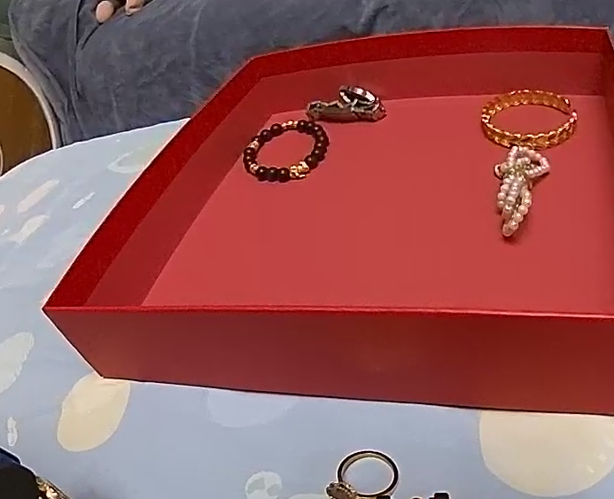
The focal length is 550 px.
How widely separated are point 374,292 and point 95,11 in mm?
1177

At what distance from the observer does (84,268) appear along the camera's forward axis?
24.2 centimetres

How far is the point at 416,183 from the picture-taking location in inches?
11.08

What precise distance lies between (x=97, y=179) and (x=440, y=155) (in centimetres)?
28.3

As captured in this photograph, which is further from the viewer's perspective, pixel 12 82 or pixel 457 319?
pixel 12 82

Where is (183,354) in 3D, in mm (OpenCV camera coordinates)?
(-48, 38, 204)

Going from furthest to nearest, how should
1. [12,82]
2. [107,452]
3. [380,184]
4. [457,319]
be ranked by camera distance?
[12,82]
[380,184]
[107,452]
[457,319]

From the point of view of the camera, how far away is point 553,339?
137 millimetres

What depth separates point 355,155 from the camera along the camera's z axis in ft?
1.050

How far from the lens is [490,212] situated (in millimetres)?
247

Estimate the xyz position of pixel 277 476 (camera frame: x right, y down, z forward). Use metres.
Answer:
(-0.012, 0.078, 0.179)

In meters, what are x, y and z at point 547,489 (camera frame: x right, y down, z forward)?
(0.073, 0.072, 0.143)

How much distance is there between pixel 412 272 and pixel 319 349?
0.074 metres

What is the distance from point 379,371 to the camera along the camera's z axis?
0.568ft

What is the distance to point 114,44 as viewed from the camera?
1.040m

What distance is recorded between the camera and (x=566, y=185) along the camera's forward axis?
245 millimetres

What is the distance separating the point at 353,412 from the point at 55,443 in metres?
0.147

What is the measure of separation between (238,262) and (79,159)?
300 millimetres

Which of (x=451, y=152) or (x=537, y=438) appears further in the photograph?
(x=451, y=152)

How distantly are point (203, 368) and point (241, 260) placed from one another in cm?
8.1

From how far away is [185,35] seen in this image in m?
0.947

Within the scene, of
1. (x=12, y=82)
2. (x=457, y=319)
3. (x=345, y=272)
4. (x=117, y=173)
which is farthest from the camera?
(x=12, y=82)

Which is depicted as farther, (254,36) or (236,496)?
(254,36)
